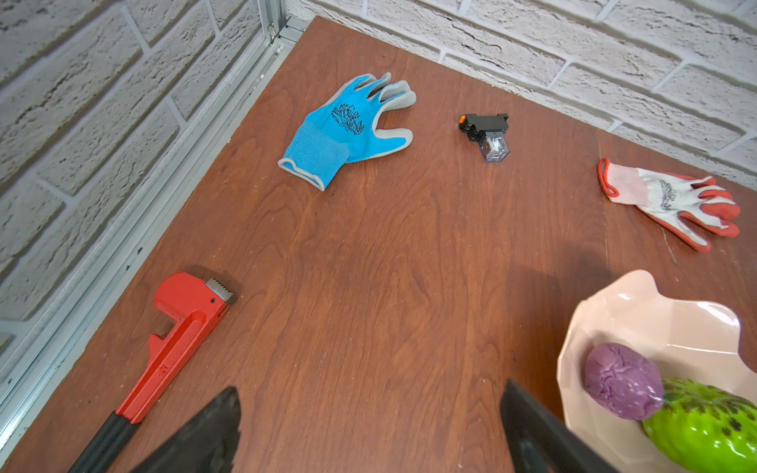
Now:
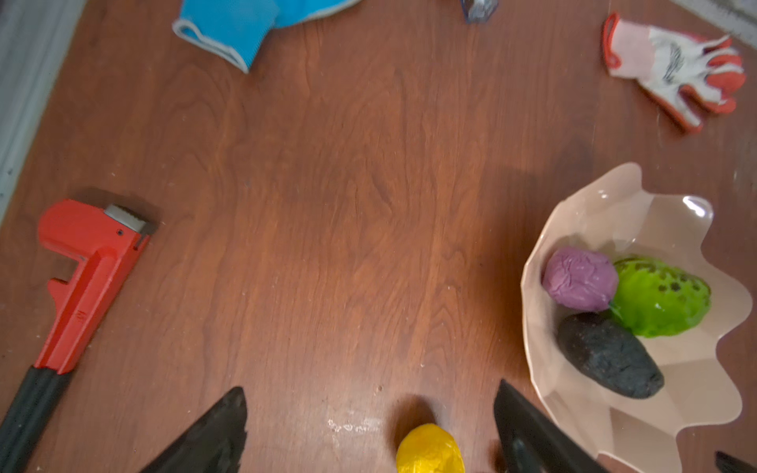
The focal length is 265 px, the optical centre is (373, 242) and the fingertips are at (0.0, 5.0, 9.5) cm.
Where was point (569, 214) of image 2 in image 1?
[594, 313]
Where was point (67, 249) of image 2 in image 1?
[172, 310]
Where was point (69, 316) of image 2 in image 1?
[154, 369]
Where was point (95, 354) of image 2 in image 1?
[160, 410]
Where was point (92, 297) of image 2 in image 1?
[176, 354]
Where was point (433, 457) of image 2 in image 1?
out of view
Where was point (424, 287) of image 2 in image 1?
[460, 377]
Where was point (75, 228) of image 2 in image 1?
[181, 294]
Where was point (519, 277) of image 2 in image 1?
[555, 374]
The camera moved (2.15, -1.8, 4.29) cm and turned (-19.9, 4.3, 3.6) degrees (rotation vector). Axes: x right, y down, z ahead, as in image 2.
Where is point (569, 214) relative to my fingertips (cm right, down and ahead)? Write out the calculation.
In image 1: (594, 313)
Lens distortion: small, but non-square pixels can throw off triangulation
Depth by eye ≈ 25.8 cm
Right of the camera ≈ 19.1 cm
Down from the camera ≈ -2.5 cm
Offset = (right, down, depth) − fingertips = (19.1, -2.5, 25.8) − (0.0, 5.0, 9.5) = (19.1, -7.5, 16.3) cm
Between the fingers? no
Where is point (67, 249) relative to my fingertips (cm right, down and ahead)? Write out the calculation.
In image 1: (172, 310)
Lens distortion: small
Corrected for the turn = (172, 310) rotated by (19.9, -4.3, -3.6) degrees = (149, 231)
Disparity in x = 149 − 67 = 82 px
Pixels from centre = 149 − 373 = -224 px
Depth = (focal length × move right − pixels from centre × move ahead) ÷ disparity = (265 × 2.15 − (-224) × 4.29) ÷ 82 = (569.75 − (-960.96)) ÷ 82 = 1530.71 ÷ 82 = 18.7 cm
Right of the camera = (x − centre x) × depth ÷ focal length = (67 − 373) × 18.7 ÷ 265 = -21.6 cm
Down from the camera = (y − centre y) × depth ÷ focal length = (249 − 242) × 18.7 ÷ 265 = 0.5 cm
Offset = (right, down, depth) − fingertips = (-21.6, 0.5, 18.7) − (0.0, 5.0, 9.5) = (-21.6, -4.5, 9.2) cm
Between the fingers? no
